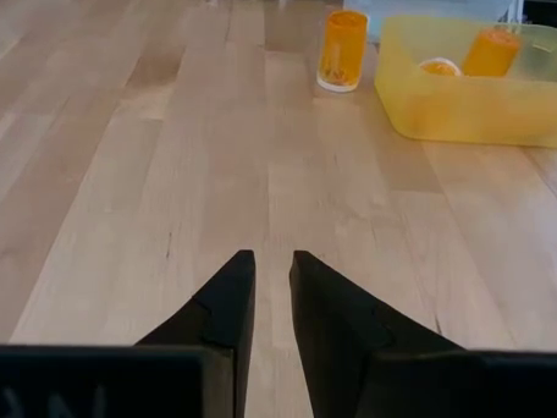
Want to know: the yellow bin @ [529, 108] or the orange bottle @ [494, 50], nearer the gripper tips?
The yellow bin.

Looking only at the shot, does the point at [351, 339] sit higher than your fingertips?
No.

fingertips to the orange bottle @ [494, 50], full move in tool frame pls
24.3 cm right, then 6.4 cm up, then 32.1 cm forward.

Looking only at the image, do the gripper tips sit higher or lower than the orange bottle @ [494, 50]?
Lower.

